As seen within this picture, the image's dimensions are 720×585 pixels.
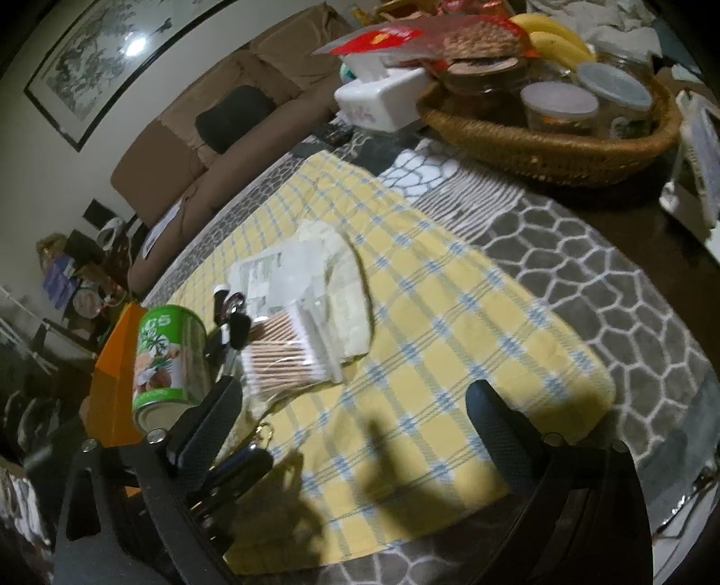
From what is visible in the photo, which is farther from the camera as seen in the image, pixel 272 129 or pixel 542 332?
pixel 272 129

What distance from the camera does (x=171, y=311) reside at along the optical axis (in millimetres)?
289

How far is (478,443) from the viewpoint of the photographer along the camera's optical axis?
0.145m

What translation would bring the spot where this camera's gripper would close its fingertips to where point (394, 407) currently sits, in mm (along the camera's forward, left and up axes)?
(58, -28, -41)

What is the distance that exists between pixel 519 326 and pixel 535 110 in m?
0.188

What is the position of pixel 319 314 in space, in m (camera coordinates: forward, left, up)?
(0.252, 0.031, -0.014)

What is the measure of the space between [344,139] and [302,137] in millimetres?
617

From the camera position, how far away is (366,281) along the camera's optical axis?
26.2 cm

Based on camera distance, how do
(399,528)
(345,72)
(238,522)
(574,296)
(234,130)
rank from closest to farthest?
(399,528) < (574,296) < (238,522) < (345,72) < (234,130)

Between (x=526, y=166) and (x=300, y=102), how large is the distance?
118.0 centimetres

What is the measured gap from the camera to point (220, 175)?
3.174 ft

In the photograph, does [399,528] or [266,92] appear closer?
[399,528]

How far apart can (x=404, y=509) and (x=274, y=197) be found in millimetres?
497

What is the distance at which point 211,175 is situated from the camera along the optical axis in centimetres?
104.4

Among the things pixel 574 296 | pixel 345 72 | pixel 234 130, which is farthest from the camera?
pixel 234 130

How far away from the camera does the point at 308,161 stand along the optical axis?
469mm

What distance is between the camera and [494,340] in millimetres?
174

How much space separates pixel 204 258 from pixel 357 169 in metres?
0.365

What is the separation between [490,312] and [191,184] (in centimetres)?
163.1

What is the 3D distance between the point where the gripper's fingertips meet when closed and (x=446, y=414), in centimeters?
8.2

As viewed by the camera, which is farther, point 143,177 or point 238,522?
point 143,177

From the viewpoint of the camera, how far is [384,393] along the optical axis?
19.6cm

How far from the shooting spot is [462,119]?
0.199 meters

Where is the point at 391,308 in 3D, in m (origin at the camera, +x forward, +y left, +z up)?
(0.232, -0.032, -0.008)

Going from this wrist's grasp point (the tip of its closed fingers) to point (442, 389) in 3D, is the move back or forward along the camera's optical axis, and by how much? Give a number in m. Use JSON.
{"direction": "forward", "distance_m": 0.047}

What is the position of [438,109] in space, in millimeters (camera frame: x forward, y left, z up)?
(276, -106, 237)

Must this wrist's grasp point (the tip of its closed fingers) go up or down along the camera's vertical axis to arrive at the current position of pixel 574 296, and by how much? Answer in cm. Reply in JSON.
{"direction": "up", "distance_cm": 3.8}
